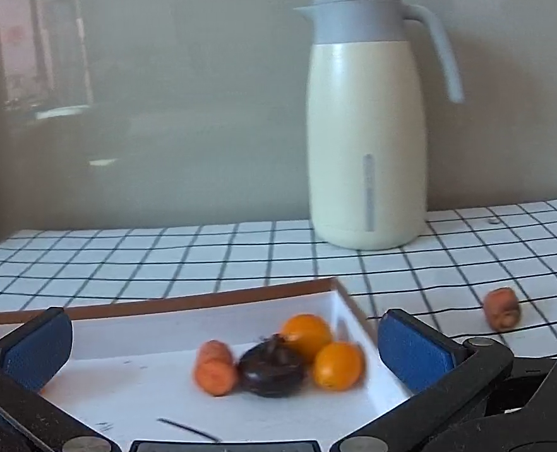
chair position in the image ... Can't see any chair.
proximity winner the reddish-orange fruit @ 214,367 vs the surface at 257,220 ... The reddish-orange fruit @ 214,367.
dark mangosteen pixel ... 272,367
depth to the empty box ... Not in frame.
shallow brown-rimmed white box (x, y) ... 125,309
